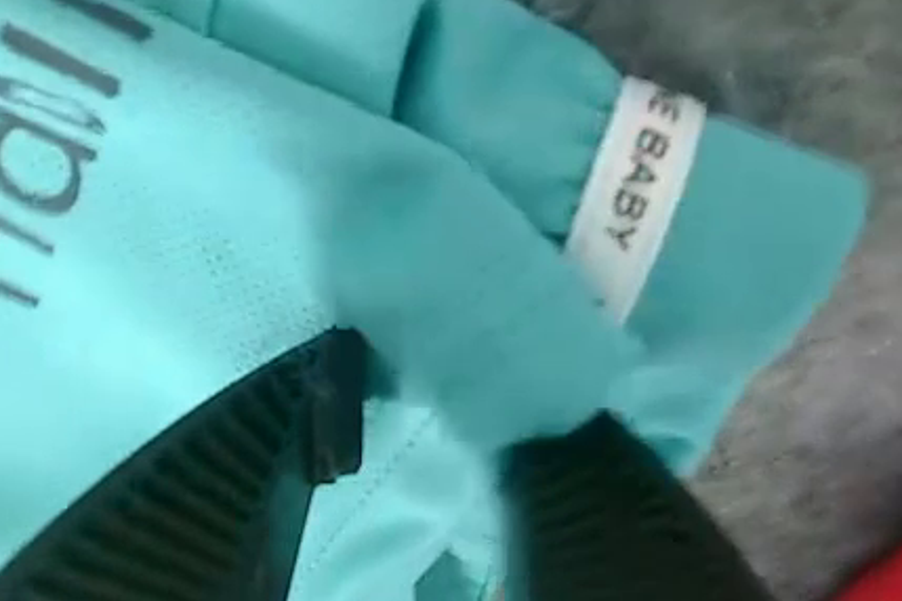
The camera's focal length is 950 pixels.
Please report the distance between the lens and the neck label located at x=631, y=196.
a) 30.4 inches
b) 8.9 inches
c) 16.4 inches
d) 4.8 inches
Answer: d
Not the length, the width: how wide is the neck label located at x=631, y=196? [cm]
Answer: 1.2 centimeters.
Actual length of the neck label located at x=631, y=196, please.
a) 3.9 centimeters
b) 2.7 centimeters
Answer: b
